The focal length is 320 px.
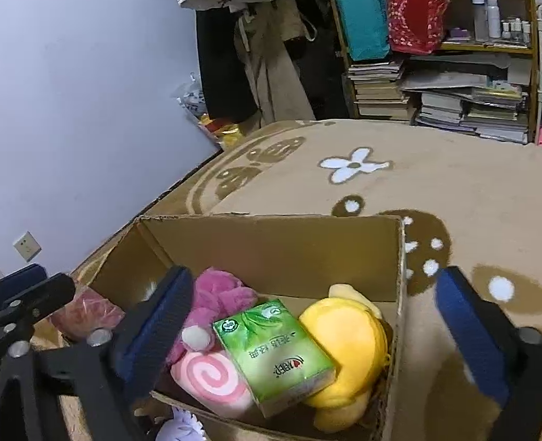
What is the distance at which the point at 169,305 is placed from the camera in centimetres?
9.6

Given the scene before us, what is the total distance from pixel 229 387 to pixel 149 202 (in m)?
1.226

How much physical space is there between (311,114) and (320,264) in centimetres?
104.5

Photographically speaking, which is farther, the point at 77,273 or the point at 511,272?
the point at 77,273

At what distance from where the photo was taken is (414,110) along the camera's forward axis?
1.037 metres

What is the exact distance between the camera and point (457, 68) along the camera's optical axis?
0.882 m

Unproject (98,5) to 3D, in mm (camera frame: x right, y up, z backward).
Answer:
(-682, 754, -877)

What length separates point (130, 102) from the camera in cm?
111.4

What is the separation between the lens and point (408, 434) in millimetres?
184

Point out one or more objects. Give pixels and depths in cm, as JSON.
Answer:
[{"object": "tan butterfly-patterned plush blanket", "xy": [526, 211], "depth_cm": 28.1}]

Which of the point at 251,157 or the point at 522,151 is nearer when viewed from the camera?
the point at 522,151

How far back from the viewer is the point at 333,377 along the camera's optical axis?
191mm

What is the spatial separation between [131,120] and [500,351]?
4.297 feet

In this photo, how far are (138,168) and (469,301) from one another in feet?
4.319

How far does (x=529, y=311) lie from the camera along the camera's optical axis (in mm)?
206

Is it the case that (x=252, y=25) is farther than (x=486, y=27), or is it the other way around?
(x=252, y=25)

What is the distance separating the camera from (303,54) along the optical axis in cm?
111.6

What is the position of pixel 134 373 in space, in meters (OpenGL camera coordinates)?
(-0.037, -0.040, -0.072)
